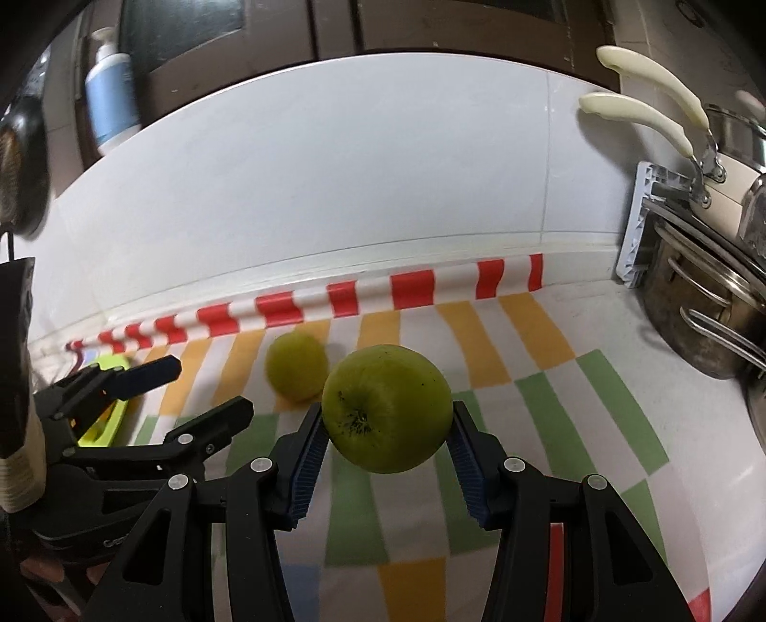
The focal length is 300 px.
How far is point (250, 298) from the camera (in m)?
0.27
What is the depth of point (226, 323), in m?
0.29
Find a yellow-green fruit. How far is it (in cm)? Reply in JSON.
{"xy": [387, 400], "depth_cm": 9.3}
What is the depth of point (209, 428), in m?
0.11
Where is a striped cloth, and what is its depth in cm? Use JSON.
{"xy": [381, 547], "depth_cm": 13.1}
